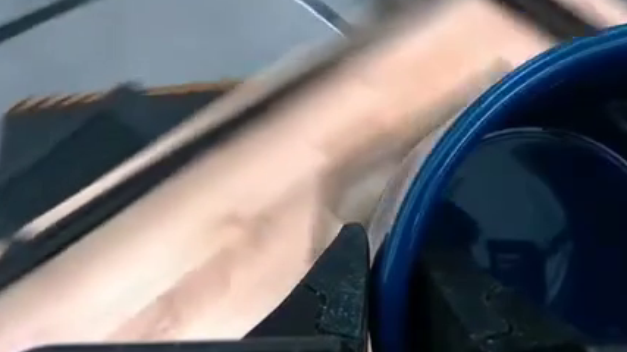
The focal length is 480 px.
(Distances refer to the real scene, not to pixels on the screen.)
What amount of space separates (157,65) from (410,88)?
4.539 ft

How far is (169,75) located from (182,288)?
1.450 metres

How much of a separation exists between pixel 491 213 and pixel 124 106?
34.64 inches

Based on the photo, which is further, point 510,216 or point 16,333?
point 16,333

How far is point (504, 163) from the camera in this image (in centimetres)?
14.2

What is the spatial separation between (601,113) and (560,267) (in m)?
0.049

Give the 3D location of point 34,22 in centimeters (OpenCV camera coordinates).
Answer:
(-105.3, -58.2, 183.4)

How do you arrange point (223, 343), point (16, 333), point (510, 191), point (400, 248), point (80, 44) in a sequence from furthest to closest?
point (80, 44)
point (16, 333)
point (510, 191)
point (400, 248)
point (223, 343)

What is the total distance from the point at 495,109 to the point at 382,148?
0.505 m

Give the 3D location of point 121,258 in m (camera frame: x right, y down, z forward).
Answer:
(-0.186, 0.080, 0.474)

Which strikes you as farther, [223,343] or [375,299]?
[375,299]

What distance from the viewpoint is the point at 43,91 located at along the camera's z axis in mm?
1656

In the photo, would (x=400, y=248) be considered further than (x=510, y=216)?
No

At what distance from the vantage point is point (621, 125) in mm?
136

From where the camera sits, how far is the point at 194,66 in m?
1.823

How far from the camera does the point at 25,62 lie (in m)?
1.721

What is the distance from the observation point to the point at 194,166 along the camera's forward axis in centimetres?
53.3

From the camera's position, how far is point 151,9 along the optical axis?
77.72 inches

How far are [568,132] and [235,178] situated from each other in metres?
0.430

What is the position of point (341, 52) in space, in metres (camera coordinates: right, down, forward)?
(0.041, -0.176, 0.668)

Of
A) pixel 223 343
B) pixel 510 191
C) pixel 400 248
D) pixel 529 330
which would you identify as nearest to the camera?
pixel 223 343

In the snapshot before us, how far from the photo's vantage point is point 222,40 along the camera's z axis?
1.924m

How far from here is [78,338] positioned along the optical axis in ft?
1.416
